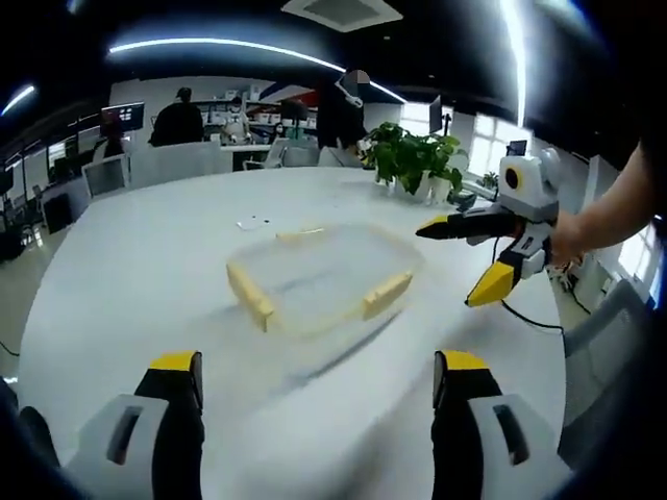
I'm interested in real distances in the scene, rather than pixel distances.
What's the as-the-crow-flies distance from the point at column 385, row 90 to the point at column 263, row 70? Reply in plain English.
roughly 3.19 m
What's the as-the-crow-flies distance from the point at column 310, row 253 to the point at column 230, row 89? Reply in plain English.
roughly 6.05 m
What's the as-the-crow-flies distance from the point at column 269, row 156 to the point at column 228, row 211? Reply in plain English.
roughly 2.53 m
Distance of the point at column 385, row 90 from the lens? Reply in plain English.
Approximately 4.55 m.
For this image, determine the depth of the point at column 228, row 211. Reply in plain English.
The point at column 228, row 211 sits about 0.45 m away.
